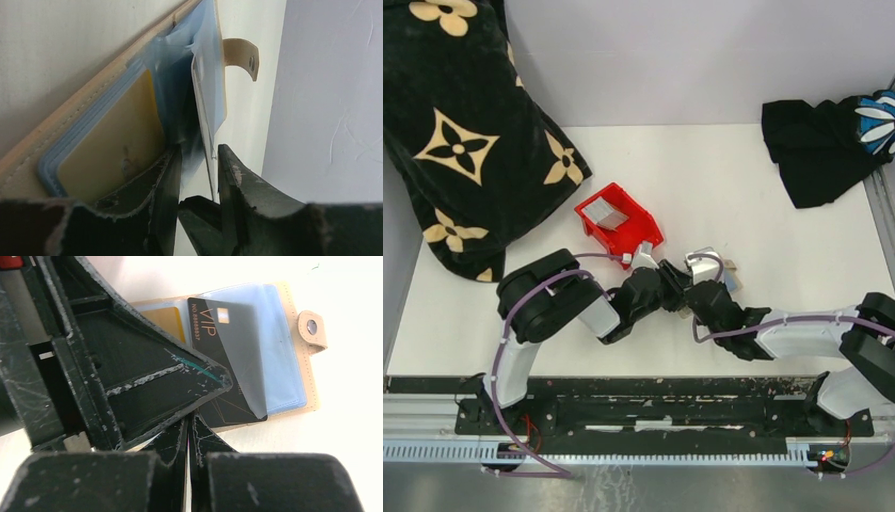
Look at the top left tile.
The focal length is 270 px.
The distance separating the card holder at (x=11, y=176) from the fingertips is 3.6 in.
